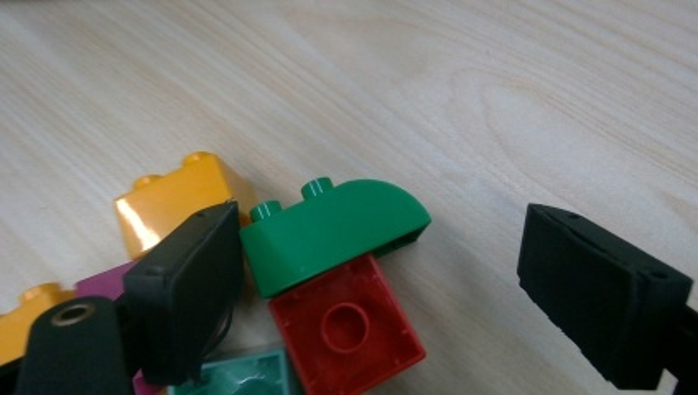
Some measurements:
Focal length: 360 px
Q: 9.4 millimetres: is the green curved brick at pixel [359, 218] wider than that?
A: yes
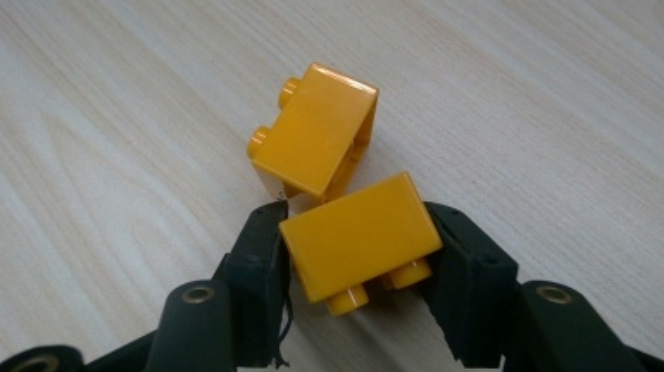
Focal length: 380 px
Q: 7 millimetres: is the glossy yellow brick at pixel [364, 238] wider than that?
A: yes
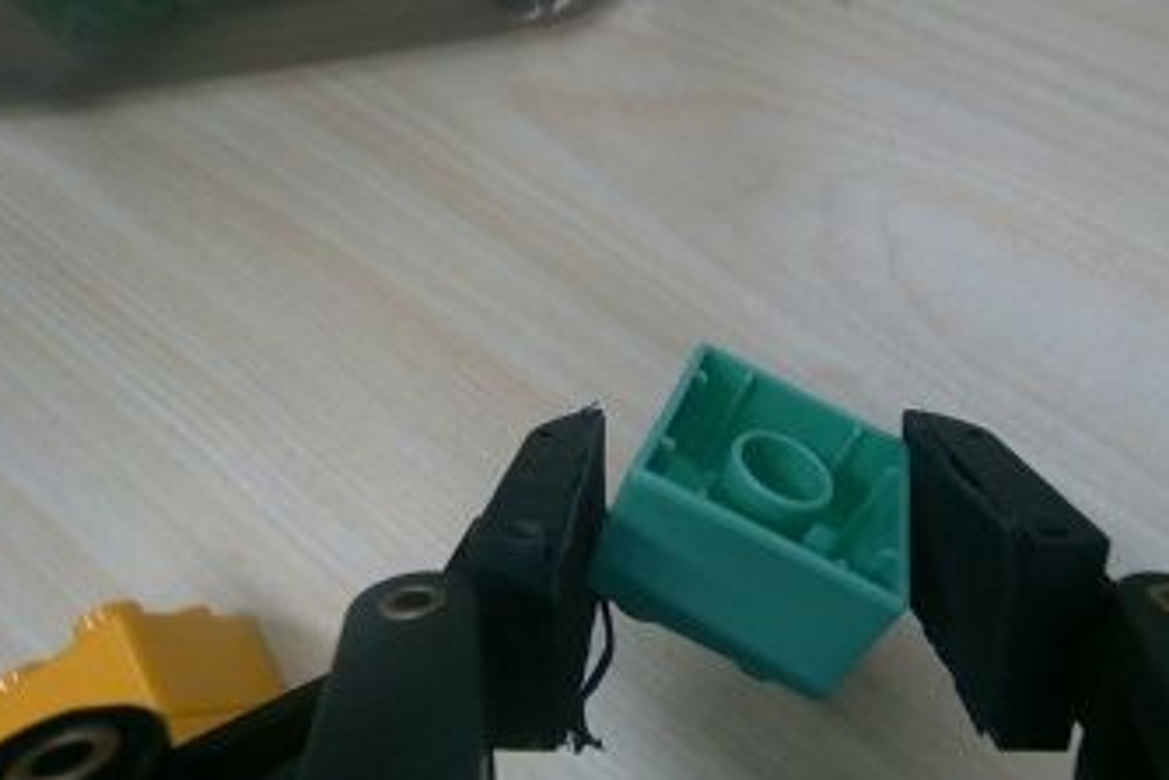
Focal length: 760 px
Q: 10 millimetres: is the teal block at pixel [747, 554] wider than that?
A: yes
